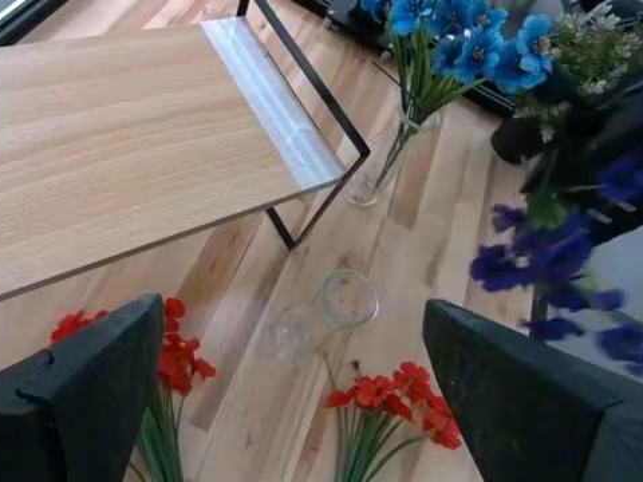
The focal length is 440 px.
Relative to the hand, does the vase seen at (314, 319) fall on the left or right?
right
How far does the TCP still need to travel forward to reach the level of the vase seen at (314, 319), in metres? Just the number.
0.311
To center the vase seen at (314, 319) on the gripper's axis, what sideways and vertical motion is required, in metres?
right by 0.045 and down by 0.177
